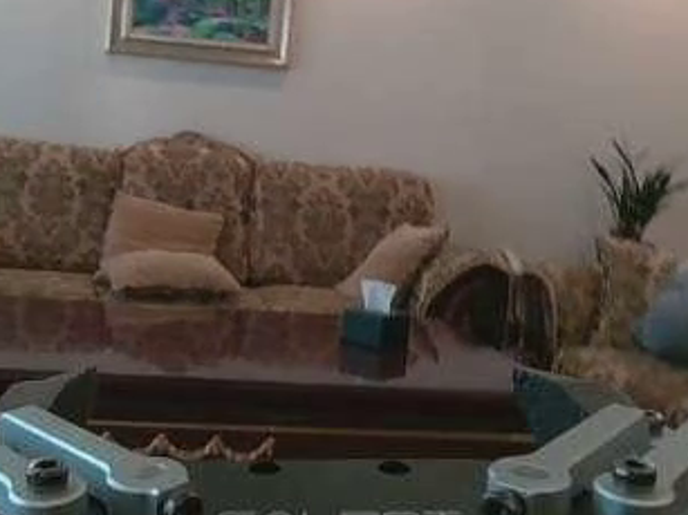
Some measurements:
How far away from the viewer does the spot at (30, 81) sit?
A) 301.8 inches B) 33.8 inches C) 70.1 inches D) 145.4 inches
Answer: D
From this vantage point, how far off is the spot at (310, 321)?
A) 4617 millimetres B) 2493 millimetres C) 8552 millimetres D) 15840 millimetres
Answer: B
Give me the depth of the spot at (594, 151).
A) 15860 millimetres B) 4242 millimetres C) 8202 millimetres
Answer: B
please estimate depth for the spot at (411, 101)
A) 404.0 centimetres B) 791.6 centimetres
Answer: A
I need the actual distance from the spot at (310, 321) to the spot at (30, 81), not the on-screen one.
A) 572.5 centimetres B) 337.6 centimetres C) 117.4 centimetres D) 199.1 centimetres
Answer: D
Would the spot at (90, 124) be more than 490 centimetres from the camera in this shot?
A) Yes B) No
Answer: B
